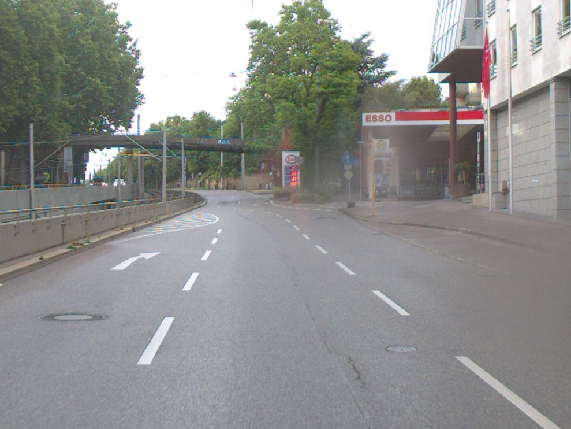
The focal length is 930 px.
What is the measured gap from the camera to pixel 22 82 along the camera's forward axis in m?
76.3

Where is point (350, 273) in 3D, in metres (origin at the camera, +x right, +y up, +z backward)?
(1.25, -1.07, -17.87)

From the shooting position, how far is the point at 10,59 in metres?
74.5

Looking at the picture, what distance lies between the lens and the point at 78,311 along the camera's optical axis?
1177 cm

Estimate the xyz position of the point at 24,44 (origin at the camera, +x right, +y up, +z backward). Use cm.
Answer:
(-2150, 1330, -7660)

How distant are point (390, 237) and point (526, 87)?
10.9m

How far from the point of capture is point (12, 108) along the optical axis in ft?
247

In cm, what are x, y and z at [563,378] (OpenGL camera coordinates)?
(234, -131, -787)

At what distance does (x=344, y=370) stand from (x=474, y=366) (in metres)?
1.22

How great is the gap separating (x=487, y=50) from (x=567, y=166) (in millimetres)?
8519

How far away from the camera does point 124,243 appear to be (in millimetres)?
25871

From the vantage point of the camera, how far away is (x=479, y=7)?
45.6 metres

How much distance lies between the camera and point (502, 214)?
1433 inches

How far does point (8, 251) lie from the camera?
57.8 feet

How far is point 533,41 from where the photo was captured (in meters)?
36.6

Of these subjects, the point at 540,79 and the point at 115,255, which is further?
the point at 540,79

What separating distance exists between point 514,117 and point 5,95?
4757 cm

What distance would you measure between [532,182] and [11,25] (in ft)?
171

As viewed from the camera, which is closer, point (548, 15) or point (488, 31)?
point (548, 15)

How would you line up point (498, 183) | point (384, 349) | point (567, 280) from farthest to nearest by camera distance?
point (498, 183)
point (567, 280)
point (384, 349)

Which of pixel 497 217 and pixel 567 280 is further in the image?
pixel 497 217

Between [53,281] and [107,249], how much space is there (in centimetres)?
844

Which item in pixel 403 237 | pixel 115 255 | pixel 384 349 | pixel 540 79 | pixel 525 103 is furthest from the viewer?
pixel 525 103
